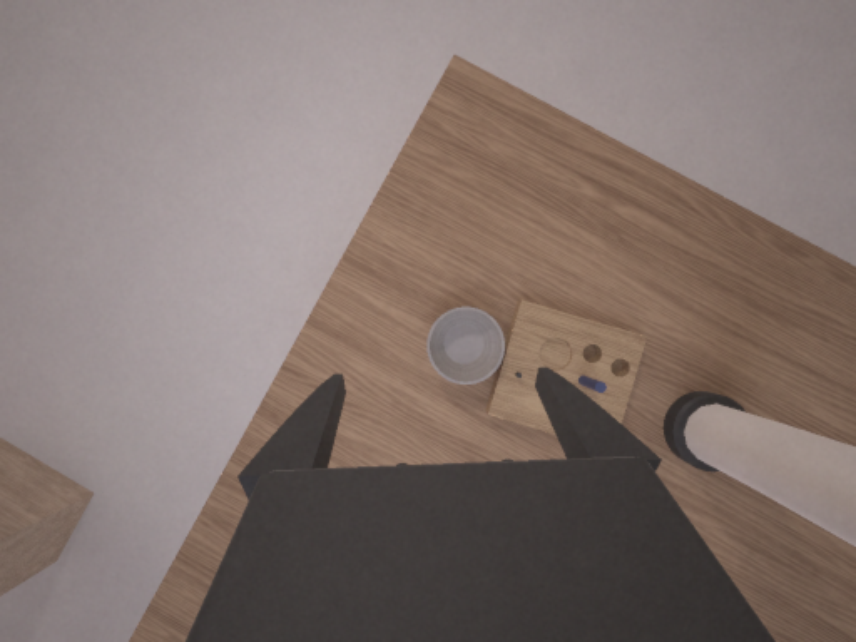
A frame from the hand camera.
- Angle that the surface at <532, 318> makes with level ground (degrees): 0 deg
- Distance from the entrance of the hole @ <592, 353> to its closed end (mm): 16 millimeters
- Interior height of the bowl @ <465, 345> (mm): 29 millimeters
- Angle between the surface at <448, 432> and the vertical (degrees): 90 deg
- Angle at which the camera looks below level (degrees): 88 deg
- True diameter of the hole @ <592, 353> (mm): 22 millimeters
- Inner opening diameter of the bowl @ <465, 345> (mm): 81 millimeters
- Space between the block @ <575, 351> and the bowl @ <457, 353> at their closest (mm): 10 millimeters
